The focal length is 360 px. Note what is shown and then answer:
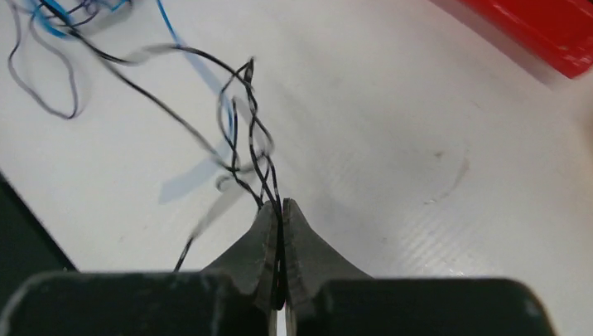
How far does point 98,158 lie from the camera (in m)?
0.266

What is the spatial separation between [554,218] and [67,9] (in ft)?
1.228

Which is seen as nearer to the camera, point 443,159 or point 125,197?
point 443,159

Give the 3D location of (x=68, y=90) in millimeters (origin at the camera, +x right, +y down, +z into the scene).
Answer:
(-183, -62, 276)

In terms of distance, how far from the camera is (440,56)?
218 millimetres

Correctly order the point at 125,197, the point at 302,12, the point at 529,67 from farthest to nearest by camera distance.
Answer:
the point at 125,197, the point at 302,12, the point at 529,67

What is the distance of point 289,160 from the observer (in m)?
0.234

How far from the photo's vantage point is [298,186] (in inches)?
9.13

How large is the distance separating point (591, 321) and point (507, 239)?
0.056 meters

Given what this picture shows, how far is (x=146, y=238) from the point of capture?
0.254 metres

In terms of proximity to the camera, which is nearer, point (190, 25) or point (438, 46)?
point (438, 46)

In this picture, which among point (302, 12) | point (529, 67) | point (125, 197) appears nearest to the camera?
point (529, 67)

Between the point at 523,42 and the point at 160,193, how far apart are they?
0.794 ft

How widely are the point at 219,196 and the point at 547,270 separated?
199 millimetres

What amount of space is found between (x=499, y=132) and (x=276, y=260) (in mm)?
176

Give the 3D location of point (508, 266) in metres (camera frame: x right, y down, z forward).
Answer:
(0.119, 0.055, 0.204)

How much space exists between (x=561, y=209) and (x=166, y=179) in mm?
246

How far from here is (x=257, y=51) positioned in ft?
0.797

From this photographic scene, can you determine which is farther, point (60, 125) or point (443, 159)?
point (60, 125)

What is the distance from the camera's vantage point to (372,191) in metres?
0.222

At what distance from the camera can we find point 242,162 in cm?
24.1

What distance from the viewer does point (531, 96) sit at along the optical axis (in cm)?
20.6

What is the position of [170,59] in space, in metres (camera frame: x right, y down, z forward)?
(-0.094, -0.080, 0.258)
